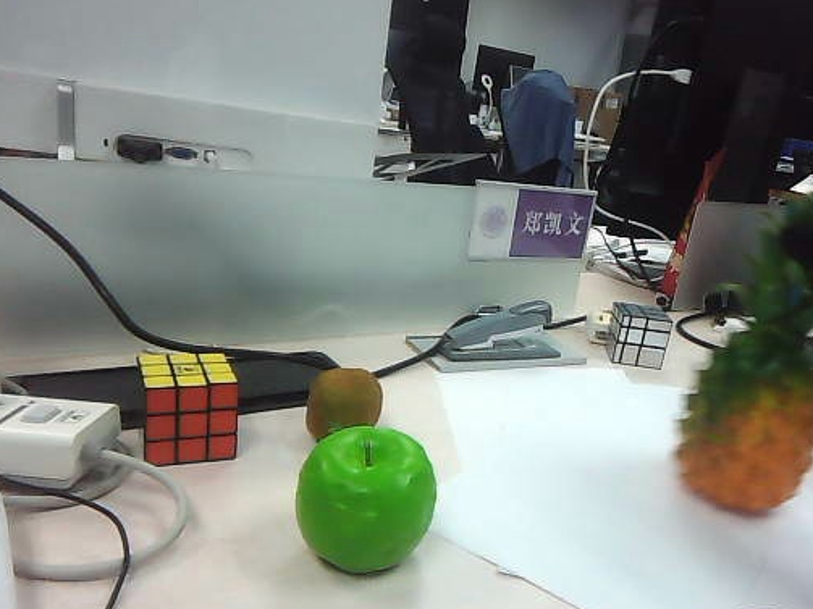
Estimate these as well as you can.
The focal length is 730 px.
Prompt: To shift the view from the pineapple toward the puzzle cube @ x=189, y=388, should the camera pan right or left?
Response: Left

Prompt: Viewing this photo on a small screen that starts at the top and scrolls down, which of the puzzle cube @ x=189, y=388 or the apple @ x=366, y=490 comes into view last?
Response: The apple

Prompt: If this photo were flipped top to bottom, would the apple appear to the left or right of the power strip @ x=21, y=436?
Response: Right

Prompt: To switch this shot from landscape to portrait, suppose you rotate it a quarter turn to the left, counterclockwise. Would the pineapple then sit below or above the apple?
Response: Above

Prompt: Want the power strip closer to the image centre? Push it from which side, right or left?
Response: Left

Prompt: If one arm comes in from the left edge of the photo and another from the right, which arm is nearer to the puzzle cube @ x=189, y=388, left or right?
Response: Left

